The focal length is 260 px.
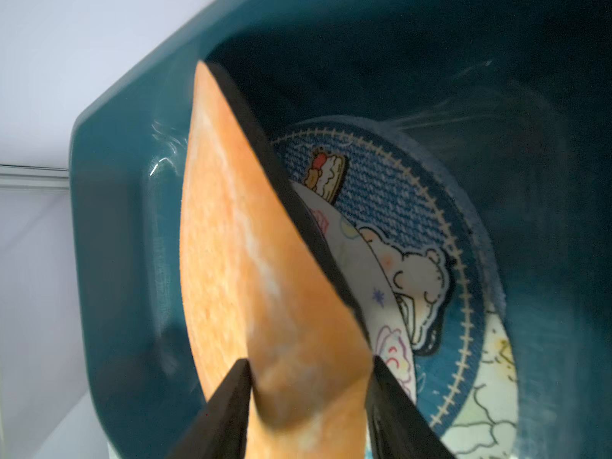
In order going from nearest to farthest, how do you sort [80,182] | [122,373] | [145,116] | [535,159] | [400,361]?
1. [535,159]
2. [400,361]
3. [145,116]
4. [80,182]
5. [122,373]

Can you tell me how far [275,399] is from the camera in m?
0.086

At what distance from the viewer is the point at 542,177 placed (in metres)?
0.090

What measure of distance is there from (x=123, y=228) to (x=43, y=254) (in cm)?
37.3

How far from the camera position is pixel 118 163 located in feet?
0.773

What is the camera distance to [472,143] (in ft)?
0.335

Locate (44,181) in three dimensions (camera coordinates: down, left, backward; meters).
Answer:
(-0.083, 0.479, -0.470)

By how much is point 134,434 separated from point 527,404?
26.5 cm

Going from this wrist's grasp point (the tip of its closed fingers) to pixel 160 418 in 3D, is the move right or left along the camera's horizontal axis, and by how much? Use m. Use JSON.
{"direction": "left", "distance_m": 0.125}

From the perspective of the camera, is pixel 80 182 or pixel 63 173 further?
pixel 63 173

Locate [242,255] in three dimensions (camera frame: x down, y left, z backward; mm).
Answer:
(8, 23, -91)

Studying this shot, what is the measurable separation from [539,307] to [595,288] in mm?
16

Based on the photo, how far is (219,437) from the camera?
0.211 feet

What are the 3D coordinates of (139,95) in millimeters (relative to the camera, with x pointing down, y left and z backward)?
(-80, 106, -162)

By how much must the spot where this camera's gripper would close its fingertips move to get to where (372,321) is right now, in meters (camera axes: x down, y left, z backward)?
(-0.010, -0.030, -0.023)

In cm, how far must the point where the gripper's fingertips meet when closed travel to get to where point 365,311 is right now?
3.8

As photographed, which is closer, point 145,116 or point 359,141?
point 359,141

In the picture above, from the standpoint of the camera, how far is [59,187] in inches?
19.25

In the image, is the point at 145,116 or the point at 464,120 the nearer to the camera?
the point at 464,120

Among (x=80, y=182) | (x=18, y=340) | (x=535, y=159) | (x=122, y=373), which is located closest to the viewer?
(x=535, y=159)

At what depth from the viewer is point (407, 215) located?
11.1cm

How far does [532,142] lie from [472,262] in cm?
4.5

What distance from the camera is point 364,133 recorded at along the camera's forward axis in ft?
0.400

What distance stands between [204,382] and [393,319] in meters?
0.105

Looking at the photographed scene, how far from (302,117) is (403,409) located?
5.06 inches

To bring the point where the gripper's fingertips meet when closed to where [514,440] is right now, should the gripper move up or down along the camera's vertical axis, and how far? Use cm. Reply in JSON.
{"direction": "down", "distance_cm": 3.0}

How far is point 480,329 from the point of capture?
103mm
